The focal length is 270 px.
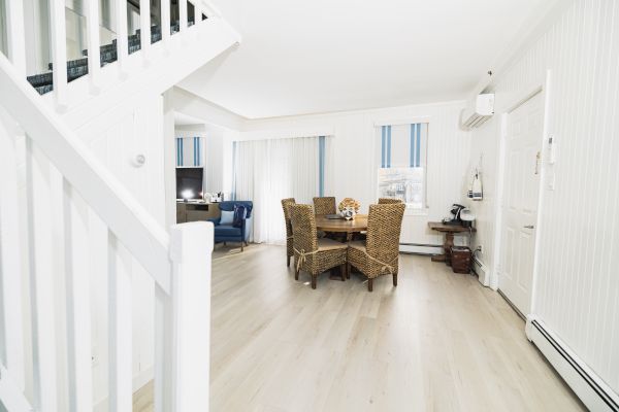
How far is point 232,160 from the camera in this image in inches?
233

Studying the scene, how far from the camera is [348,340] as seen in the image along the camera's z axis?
211 cm

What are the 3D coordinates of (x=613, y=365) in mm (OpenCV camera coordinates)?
(1532, 804, 1355)

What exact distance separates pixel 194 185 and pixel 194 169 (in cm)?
38

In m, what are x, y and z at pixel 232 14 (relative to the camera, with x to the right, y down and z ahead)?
(-0.66, -1.64, 2.30)

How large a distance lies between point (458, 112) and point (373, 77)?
183 centimetres

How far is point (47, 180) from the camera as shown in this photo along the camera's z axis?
0.78m

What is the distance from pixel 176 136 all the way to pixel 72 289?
6.42 metres

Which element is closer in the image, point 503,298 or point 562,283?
point 562,283

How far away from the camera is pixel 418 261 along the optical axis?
4.33m

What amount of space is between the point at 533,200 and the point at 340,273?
2197mm

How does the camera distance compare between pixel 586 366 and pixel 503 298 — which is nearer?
pixel 586 366

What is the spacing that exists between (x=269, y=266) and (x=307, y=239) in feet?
3.86

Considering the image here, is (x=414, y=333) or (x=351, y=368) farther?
(x=414, y=333)

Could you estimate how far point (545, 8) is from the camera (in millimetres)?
2041

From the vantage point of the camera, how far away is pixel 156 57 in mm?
1619

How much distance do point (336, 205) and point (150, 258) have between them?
4652 millimetres

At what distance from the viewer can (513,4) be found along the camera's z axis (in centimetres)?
209

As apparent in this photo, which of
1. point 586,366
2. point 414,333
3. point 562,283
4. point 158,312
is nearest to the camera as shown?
point 158,312

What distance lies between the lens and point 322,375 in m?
1.72

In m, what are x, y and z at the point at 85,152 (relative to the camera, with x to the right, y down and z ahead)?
(-0.54, -0.13, 0.65)

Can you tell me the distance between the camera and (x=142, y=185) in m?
1.57

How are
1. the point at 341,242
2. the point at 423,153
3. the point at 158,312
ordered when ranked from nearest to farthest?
the point at 158,312 < the point at 341,242 < the point at 423,153
